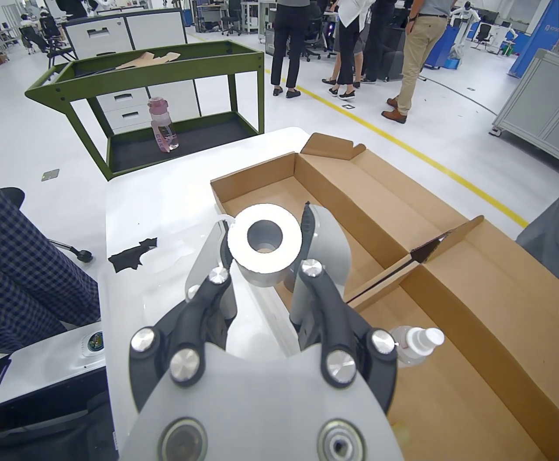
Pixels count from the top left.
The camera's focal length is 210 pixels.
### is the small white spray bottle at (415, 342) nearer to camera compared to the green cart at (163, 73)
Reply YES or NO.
YES

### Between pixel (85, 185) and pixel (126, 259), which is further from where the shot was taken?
Pixel (85, 185)

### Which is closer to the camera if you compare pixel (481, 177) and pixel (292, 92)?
Pixel (481, 177)

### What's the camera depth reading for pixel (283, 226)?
Roughly 0.12 meters

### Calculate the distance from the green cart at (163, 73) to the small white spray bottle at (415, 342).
Roughly 0.84 meters

